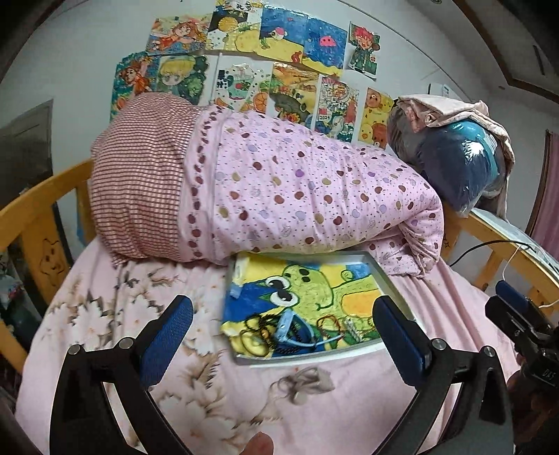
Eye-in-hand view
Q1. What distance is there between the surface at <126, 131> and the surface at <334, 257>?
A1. Taking depth into account, the surface at <126, 131> and the surface at <334, 257> are 58.8 centimetres apart.

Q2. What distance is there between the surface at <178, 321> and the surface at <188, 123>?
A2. Taking depth into account, the surface at <178, 321> and the surface at <188, 123> are 45.4 centimetres apart.

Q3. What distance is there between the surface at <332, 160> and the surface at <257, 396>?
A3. Taking depth into account, the surface at <332, 160> and the surface at <257, 396> are 48.7 centimetres apart.

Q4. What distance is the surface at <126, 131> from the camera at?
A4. Looking through the camera, the surface at <126, 131> is about 35.1 centimetres away.

